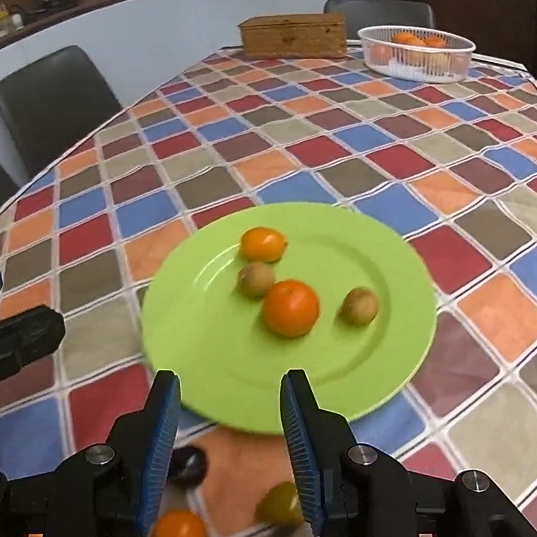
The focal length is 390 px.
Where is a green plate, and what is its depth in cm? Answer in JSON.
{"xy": [205, 332], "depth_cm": 28.7}
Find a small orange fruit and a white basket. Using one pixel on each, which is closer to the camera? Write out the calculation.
Small orange fruit: pixel (289, 309), depth ≈ 25.7 cm
White basket: pixel (422, 64), depth ≈ 62.5 cm
Comparison: 25.7 < 62.5
Closer: small orange fruit
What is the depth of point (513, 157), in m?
0.40
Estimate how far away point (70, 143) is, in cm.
104.0
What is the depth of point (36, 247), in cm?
42.8
